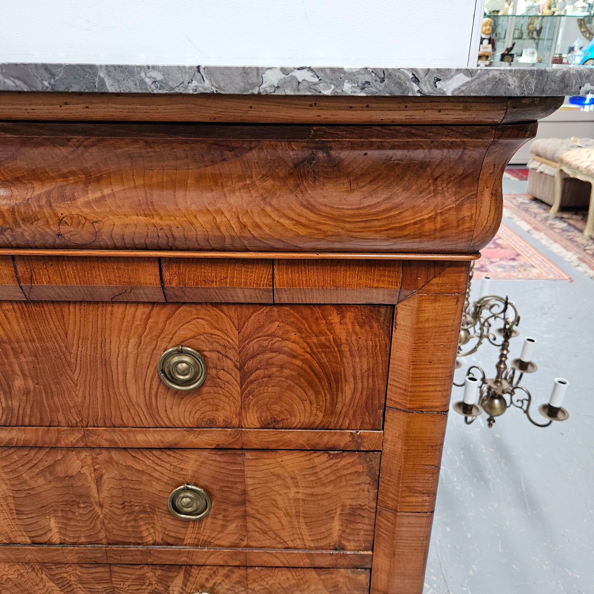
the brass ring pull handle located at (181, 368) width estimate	6.0 cm
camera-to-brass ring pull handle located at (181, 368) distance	95.6 cm
